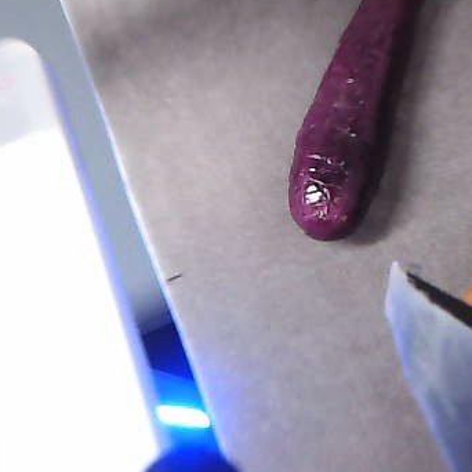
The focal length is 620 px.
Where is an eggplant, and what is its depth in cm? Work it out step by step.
Position in the image: (354, 105)
Endpoints: (324, 74), (397, 91)
Size in pixels = sqrt((397 - 324)**2 + (91 - 74)**2) = 75 px
True size ~ 3.8 cm
Depth = focal length * true size / size in pixels = 620 * 3.8 / 75 = 31.4 cm
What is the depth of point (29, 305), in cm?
37.0
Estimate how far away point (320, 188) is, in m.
0.29
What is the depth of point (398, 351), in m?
0.12
